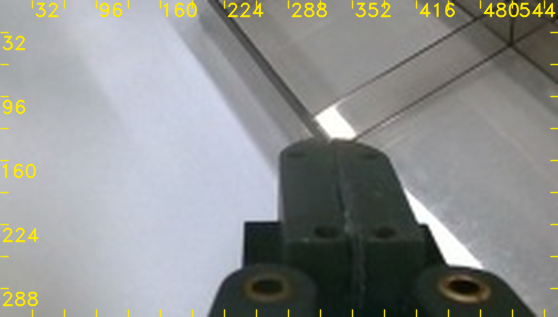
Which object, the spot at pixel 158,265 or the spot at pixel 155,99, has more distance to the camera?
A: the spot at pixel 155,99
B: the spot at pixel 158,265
A: the spot at pixel 155,99
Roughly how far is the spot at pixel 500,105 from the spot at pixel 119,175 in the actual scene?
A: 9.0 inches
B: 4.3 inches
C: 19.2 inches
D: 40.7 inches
B: 4.3 inches
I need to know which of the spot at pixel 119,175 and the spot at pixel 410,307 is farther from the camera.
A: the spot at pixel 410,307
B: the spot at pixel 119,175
B: the spot at pixel 119,175
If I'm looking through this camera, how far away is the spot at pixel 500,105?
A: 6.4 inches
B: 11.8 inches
A: 6.4 inches
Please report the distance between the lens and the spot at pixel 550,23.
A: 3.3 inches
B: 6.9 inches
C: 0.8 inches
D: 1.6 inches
B: 6.9 inches
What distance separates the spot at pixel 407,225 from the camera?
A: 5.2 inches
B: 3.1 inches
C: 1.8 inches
B: 3.1 inches
